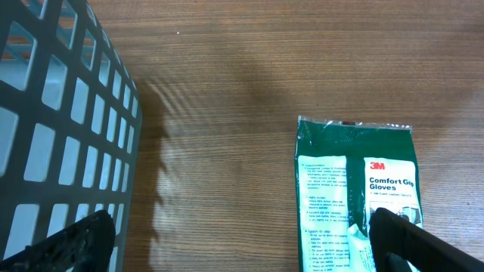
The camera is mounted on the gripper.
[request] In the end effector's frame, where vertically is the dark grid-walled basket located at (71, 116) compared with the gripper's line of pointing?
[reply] 2.0 centimeters up
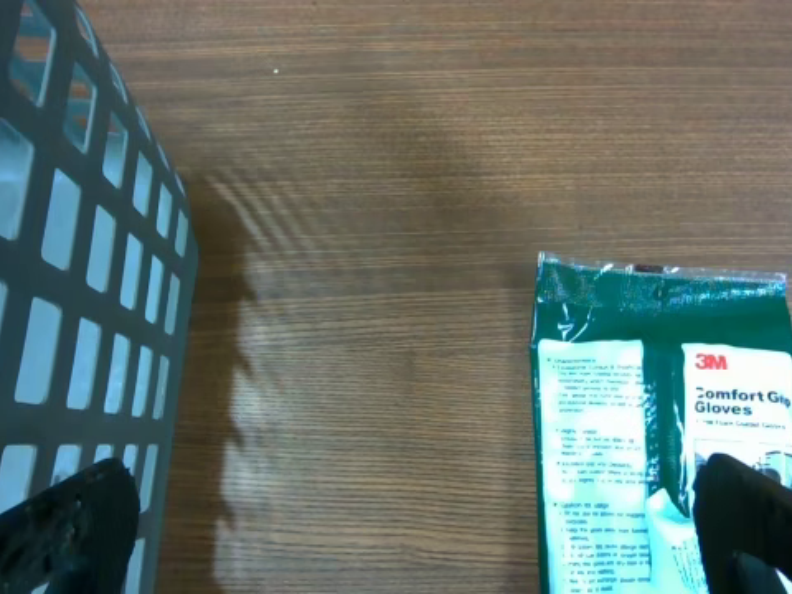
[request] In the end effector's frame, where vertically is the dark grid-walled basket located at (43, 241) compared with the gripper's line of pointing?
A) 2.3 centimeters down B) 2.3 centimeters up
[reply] B)
